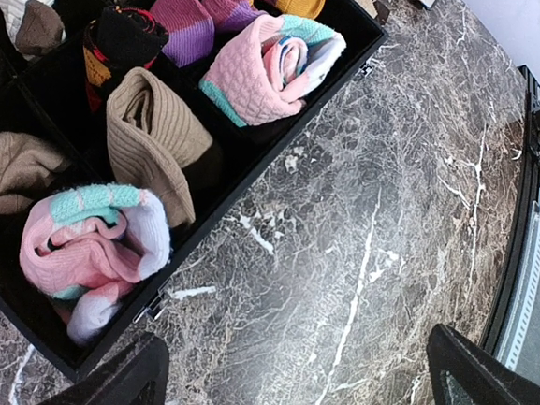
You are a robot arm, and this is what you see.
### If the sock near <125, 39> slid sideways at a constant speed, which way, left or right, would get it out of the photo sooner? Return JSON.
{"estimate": "left"}

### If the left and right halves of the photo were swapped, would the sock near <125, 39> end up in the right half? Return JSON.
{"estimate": "yes"}

